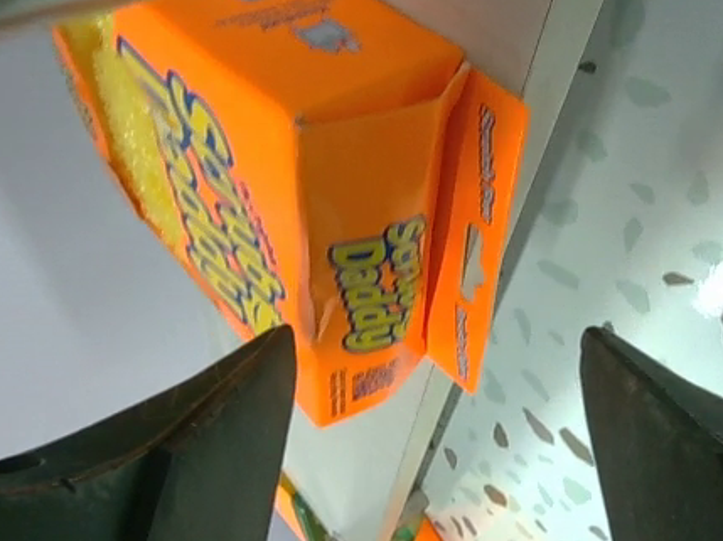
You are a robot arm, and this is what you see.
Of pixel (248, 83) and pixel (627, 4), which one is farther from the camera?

pixel (627, 4)

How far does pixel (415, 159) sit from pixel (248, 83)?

around 34 mm

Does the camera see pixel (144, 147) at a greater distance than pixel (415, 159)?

yes

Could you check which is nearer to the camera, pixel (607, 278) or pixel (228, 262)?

pixel (228, 262)

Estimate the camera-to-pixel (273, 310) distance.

around 169 mm

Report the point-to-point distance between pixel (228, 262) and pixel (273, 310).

around 19 mm

